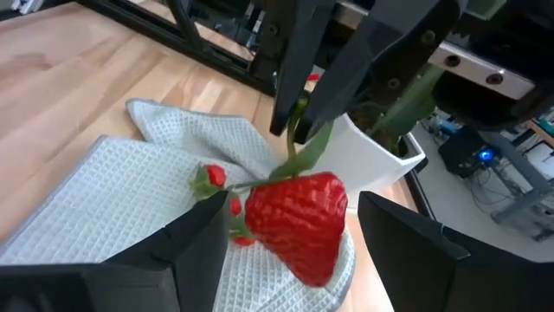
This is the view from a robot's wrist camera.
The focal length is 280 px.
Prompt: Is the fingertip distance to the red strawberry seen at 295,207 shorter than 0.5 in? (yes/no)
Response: no

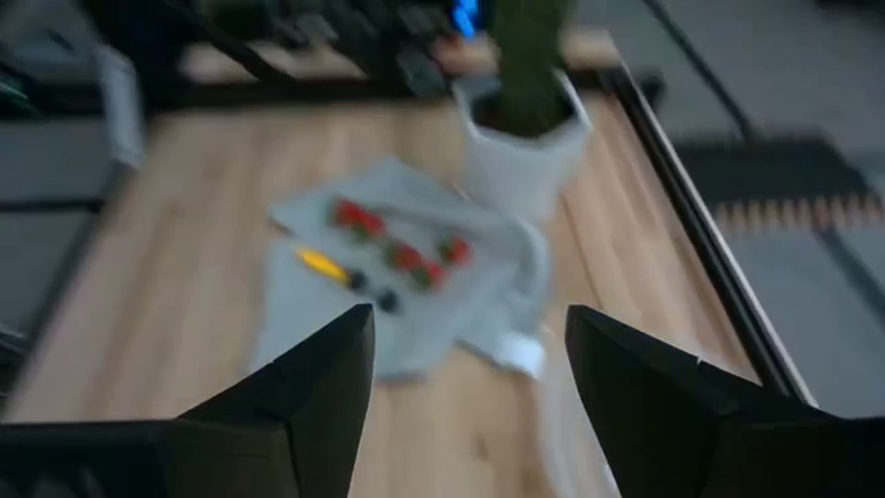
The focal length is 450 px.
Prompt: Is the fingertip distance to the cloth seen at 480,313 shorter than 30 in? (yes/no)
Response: yes

